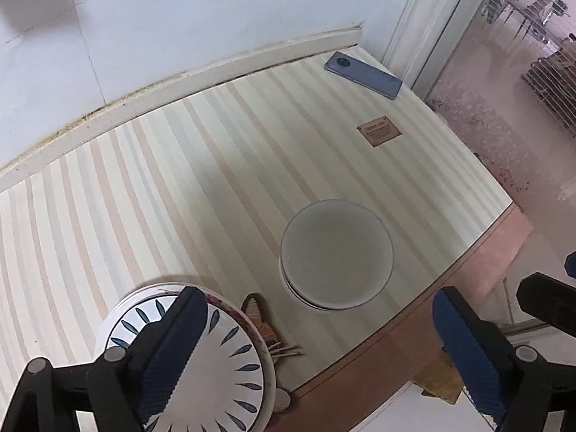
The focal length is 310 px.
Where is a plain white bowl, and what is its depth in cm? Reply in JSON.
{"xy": [337, 259], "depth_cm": 30.7}
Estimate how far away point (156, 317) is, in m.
0.296
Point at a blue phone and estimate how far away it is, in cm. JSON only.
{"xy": [345, 66], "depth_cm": 60.3}
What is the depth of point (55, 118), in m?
0.340
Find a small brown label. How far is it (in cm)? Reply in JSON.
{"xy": [379, 130], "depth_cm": 53.9}
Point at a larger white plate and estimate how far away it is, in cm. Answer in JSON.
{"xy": [221, 403], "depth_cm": 27.6}
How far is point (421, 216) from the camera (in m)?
0.470
